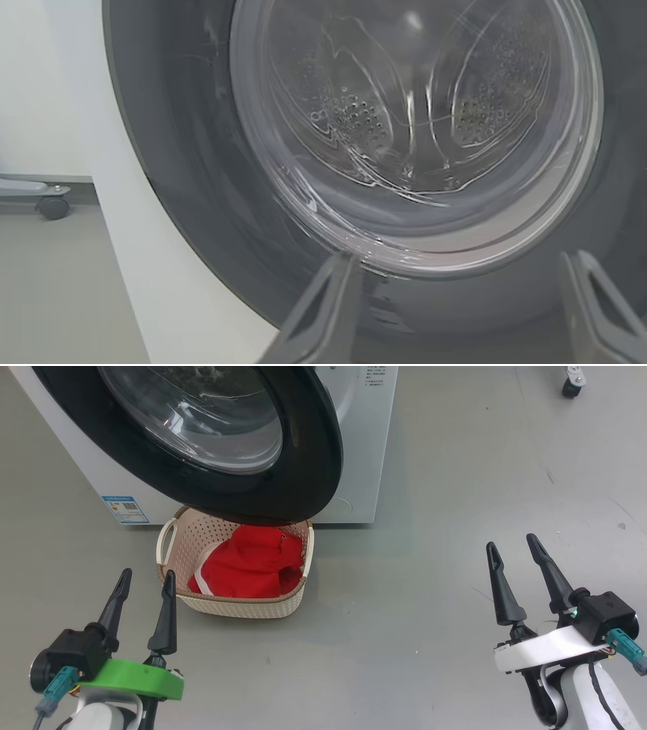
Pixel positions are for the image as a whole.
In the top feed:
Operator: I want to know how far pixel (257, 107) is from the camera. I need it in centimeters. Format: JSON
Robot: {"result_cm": 40.8}
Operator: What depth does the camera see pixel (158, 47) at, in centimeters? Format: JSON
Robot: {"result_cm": 38.0}
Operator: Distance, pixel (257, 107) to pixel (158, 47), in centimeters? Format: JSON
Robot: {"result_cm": 7.4}
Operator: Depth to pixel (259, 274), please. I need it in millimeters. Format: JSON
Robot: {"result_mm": 437}
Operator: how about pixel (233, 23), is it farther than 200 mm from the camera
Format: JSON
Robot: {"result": true}
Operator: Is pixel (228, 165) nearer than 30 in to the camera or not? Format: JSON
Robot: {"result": true}
